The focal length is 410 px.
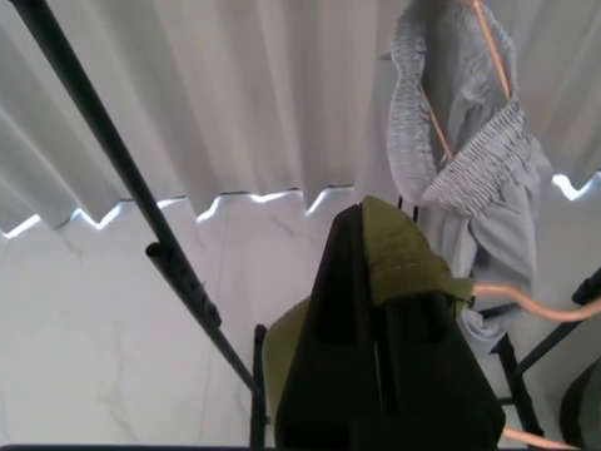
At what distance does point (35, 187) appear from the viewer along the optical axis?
145.5 centimetres

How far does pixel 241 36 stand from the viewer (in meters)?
1.06

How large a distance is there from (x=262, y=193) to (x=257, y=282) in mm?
358

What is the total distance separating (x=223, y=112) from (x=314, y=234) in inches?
20.86

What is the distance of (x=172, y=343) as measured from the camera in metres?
1.28

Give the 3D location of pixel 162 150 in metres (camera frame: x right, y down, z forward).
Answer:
(-0.448, -0.243, 1.358)

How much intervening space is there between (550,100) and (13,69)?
152.7 cm

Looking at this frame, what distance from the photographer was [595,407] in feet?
2.55

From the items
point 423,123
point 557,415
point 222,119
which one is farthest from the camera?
point 222,119

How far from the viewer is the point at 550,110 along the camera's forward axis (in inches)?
47.68

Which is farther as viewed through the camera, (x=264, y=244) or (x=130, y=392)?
(x=264, y=244)

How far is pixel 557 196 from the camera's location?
58.37 inches

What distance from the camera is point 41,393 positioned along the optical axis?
1224mm

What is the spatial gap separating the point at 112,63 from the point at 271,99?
433mm

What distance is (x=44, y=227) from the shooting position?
1620 mm

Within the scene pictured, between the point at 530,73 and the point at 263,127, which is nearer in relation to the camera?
the point at 530,73

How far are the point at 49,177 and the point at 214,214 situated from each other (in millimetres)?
564

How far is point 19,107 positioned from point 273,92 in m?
0.72

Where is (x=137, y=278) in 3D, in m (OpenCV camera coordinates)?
(-0.561, 0.184, 1.441)

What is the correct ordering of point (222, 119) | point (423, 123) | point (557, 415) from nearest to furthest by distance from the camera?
point (423, 123)
point (557, 415)
point (222, 119)

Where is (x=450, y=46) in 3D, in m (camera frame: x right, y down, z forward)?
(0.140, -0.167, 0.369)

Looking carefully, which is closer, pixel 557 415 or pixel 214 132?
pixel 557 415

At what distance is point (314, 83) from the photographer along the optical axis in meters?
1.17
